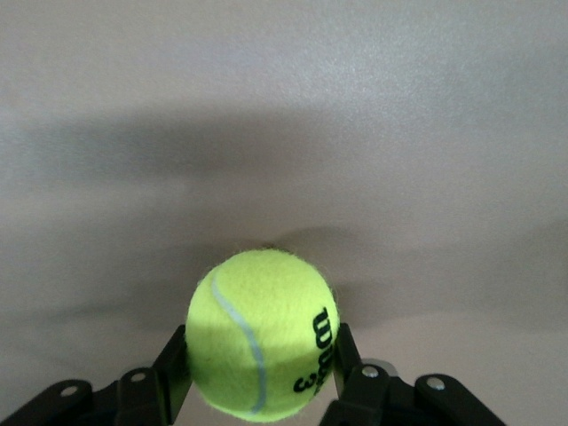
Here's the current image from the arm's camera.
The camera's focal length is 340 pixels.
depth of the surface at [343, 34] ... 14.7 cm
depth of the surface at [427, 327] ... 18.7 cm
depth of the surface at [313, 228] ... 17.1 cm
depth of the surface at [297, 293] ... 12.6 cm
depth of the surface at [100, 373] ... 19.2 cm
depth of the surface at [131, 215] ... 16.8 cm
